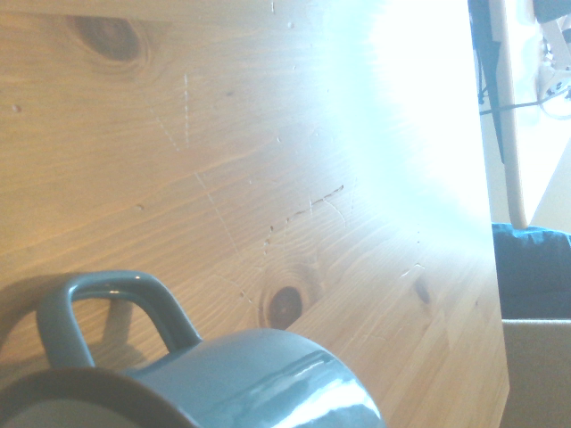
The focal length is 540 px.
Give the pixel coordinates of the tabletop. (223, 160)
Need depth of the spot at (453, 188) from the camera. 0.553 meters.
